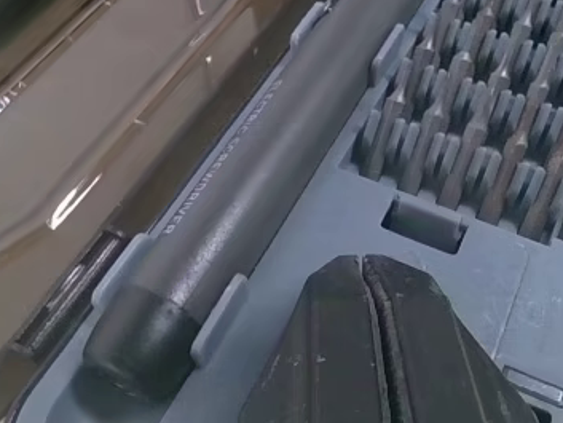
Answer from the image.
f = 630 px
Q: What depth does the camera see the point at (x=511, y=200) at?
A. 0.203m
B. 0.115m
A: B
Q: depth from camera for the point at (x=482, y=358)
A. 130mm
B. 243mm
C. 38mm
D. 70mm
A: D
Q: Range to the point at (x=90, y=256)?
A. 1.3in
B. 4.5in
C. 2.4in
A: B
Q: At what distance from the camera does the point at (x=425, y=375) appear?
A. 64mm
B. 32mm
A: A
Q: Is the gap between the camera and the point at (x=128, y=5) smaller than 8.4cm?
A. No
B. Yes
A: A
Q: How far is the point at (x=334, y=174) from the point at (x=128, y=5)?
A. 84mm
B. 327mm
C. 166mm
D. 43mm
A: A
